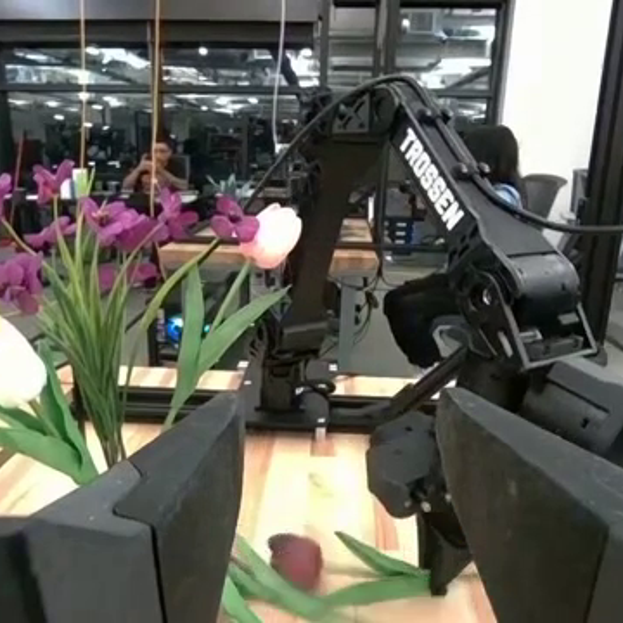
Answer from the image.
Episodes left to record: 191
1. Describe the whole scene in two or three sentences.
A black robot arm reaches down toward a wooden table where a dark red flower with green leaves is lying. Purple flowers and pale tulips stand on the left, and two dark gripper fingers frame the bottom of the view. Behind the table is an indoor workspace with large windows or glass panels and people in the background.
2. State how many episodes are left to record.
191 episodes
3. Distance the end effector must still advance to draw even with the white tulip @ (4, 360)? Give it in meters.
0.173 m
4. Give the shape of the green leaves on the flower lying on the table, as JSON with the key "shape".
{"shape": "long and pointed"}
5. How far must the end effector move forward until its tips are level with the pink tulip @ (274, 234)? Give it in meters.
0.297 m
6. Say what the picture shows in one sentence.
A black robot arm works over a wooden table with artificial-looking flowers, seen from between two dark gripper fingers.
